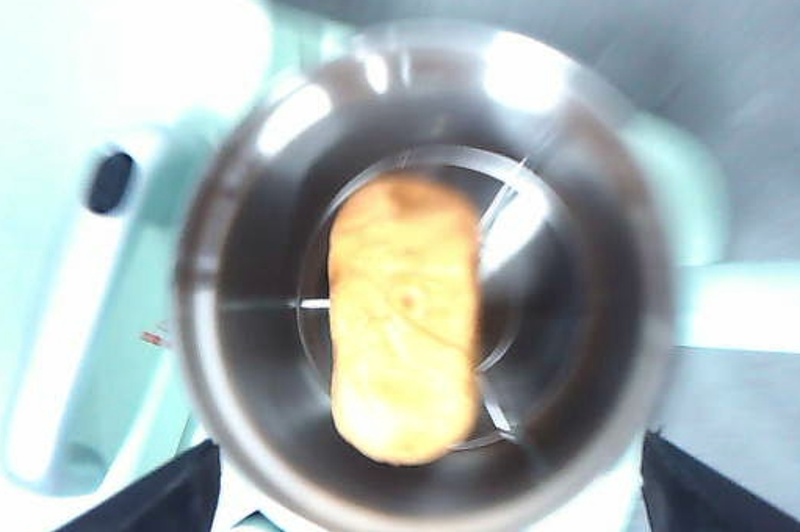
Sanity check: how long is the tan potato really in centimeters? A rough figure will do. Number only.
9
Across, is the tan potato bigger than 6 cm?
no
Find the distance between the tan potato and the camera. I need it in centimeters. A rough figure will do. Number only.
22
